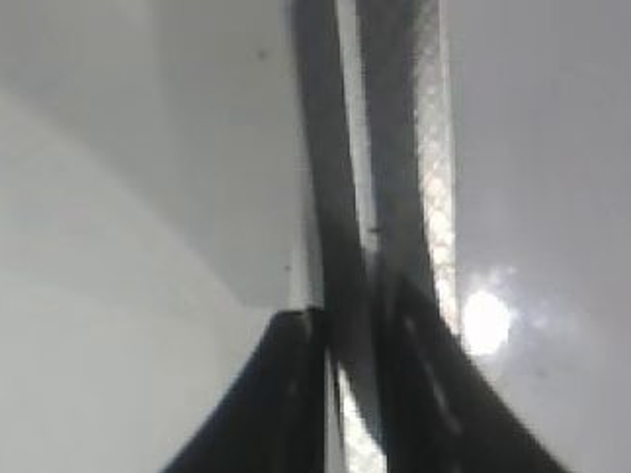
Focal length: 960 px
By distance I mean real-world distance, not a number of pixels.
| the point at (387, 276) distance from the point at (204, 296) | 1 inch |
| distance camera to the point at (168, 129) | 4 inches |
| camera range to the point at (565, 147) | 4 inches |
